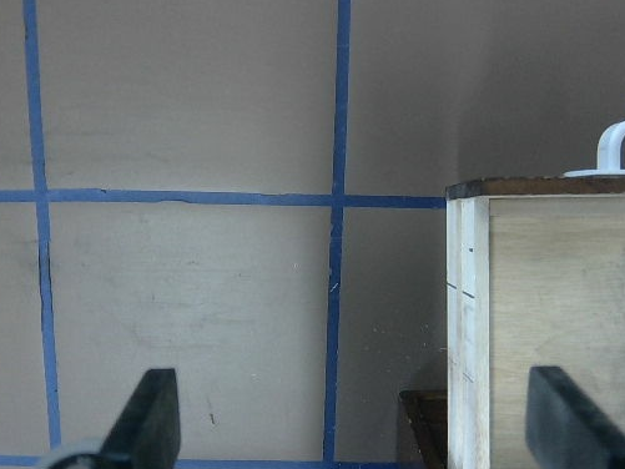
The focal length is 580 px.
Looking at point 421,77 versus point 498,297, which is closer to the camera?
point 498,297

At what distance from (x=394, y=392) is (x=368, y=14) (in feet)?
1.022

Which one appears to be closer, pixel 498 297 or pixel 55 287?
pixel 498 297

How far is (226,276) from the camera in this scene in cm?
48.3

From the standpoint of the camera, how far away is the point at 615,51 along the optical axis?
45.5 cm

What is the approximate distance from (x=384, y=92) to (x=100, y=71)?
0.729ft

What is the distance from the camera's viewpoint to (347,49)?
45.2 centimetres

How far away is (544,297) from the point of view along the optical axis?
0.375 meters

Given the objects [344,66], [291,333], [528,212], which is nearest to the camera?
[528,212]

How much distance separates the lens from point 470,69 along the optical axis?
17.95 inches

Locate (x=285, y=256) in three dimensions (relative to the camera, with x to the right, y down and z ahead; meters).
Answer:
(-0.023, 0.018, 0.481)

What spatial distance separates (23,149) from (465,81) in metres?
0.354

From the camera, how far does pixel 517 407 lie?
377 mm

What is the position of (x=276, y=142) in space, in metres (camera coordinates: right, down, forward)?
(-0.029, -0.073, 0.464)

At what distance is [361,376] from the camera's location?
50.0cm

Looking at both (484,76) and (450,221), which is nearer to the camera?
(450,221)

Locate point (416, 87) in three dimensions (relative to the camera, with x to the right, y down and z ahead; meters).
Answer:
(0.081, -0.115, 0.458)

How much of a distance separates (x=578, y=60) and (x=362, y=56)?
169 mm

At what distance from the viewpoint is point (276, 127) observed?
0.462 m

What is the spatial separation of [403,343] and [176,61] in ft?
0.966

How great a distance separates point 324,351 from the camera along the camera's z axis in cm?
49.6

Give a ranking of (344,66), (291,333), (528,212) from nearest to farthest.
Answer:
(528,212), (344,66), (291,333)

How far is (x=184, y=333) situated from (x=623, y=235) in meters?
0.339
